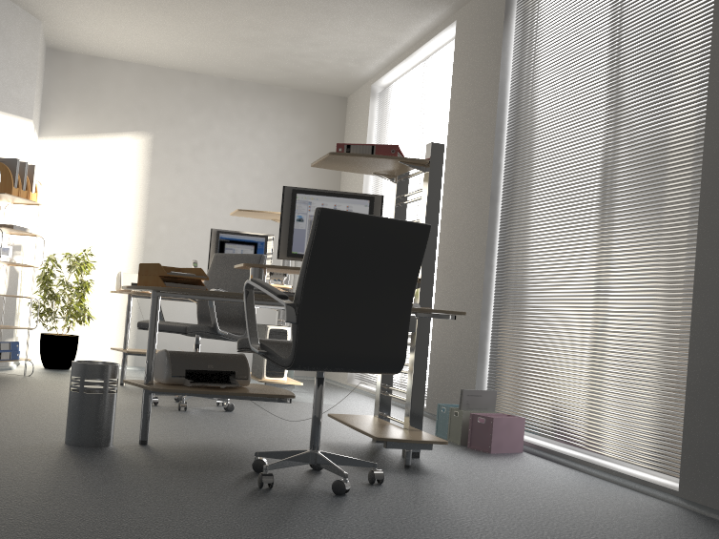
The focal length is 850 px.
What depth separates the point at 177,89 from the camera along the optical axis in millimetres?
8472

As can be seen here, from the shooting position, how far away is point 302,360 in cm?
308

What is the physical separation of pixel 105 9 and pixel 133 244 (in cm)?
232

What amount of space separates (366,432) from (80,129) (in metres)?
5.47

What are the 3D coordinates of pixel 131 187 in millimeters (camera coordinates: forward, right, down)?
(8301, -2232, -799)

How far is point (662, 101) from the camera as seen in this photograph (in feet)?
13.1

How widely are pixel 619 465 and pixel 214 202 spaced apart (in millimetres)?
5461

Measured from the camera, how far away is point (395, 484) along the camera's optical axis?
135 inches

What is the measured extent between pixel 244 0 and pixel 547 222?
10.1 ft

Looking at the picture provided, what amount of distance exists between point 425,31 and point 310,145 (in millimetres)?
2389

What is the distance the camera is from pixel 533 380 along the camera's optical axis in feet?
15.9

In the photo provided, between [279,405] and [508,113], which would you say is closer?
[508,113]

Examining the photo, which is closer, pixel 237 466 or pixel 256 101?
pixel 237 466

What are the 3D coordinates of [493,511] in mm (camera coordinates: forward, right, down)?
(3047, 488, 882)

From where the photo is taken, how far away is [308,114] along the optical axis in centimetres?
887

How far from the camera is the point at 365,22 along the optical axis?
6.72 metres

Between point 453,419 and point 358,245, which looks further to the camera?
point 453,419

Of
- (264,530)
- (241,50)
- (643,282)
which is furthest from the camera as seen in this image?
(241,50)

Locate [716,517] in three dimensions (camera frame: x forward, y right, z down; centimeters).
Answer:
(323, 138, 96)

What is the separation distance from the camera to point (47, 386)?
6.04m

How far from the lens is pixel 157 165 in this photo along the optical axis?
27.5 ft

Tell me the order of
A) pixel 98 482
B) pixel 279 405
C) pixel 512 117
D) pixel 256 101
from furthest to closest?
pixel 256 101, pixel 279 405, pixel 512 117, pixel 98 482

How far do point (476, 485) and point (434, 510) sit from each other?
0.61 meters
